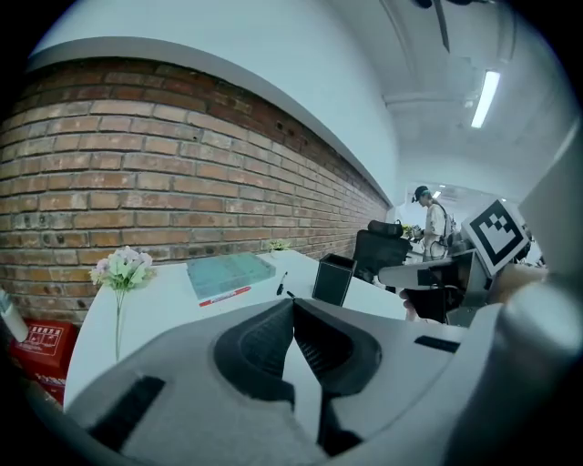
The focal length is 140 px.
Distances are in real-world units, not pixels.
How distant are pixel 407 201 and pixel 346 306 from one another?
152.67 inches

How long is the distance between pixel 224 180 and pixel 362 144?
1.04 meters

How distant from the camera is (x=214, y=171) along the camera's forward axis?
0.43 metres

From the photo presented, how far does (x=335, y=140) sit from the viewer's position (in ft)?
2.30

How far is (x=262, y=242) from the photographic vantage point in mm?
647

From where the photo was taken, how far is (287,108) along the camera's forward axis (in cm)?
48.5

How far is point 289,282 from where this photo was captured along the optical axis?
0.43 metres

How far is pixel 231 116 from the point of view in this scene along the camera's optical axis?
0.41m

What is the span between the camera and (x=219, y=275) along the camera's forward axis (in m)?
0.34

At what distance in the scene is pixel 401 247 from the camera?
1053 mm

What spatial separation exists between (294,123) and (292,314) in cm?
82.2

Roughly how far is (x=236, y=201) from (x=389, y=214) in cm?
350.3

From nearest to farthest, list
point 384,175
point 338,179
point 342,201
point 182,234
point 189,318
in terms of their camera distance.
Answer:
1. point 189,318
2. point 182,234
3. point 338,179
4. point 342,201
5. point 384,175

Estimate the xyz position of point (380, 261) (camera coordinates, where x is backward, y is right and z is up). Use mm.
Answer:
(-1123, 818, -274)

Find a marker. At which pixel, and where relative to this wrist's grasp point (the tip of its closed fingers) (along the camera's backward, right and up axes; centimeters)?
(282, 284), offset (-29.0, -3.4, -10.6)

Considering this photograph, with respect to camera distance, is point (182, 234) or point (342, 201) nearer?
point (182, 234)

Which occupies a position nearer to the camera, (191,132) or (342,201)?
(191,132)

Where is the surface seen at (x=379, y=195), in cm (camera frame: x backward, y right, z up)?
(-202.8, 146.8, 61.8)
